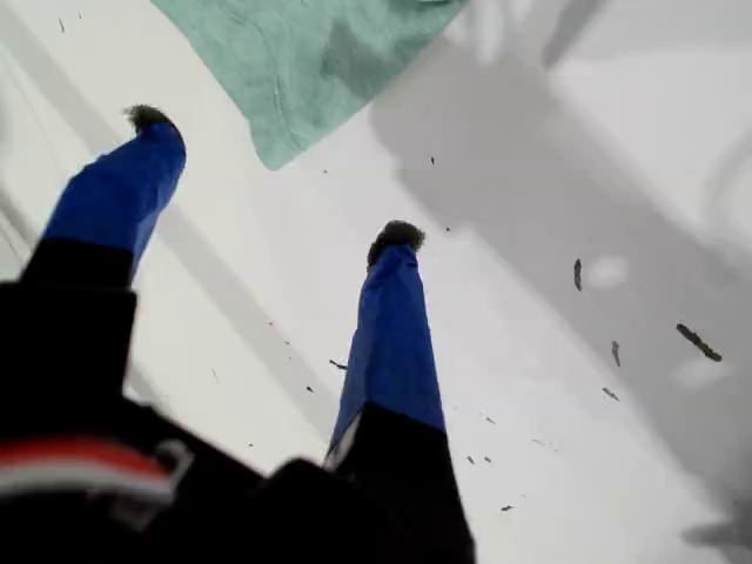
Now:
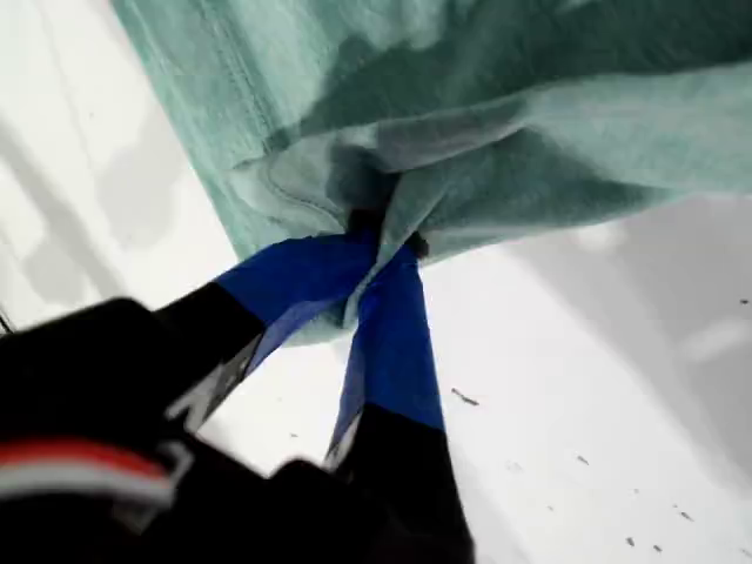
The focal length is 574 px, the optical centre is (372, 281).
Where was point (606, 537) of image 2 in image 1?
[461, 454]
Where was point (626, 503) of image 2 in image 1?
[456, 409]
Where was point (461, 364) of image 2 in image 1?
[318, 319]
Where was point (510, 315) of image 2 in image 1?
[326, 262]
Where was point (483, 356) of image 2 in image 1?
[327, 306]
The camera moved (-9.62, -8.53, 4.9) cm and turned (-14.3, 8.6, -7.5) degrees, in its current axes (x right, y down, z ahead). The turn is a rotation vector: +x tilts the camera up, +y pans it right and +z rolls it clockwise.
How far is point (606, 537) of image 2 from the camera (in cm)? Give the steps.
Same point in image 1: (461, 454)
Lens distortion: small
Without the rotation = (461, 454) rotated by (14.3, -8.6, 7.5) degrees = (359, 309)
Parallax in x = 359 − 606 = -247 px
Pixels from centre = 359 − 372 = -13 px
Depth = (focal length × move right − pixels from centre × move ahead) / parallax = (574 × (-9.62) − (-13) × 4.9) / (-247) = (-5521.88 − (-63.7)) / (-247) = -5458.18 / (-247) = 22.1 cm
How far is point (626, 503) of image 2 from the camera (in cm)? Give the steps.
Same point in image 1: (456, 409)
Lens distortion: small
Without the rotation = (456, 409) rotated by (14.3, -8.6, 7.5) degrees = (360, 267)
Parallax in x = 360 − 626 = -266 px
Pixels from centre = 360 − 372 = -12 px
Depth = (focal length × move right − pixels from centre × move ahead) / parallax = (574 × (-9.62) − (-12) × 4.9) / (-266) = (-5521.88 − (-58.8)) / (-266) = -5463.08 / (-266) = 20.5 cm
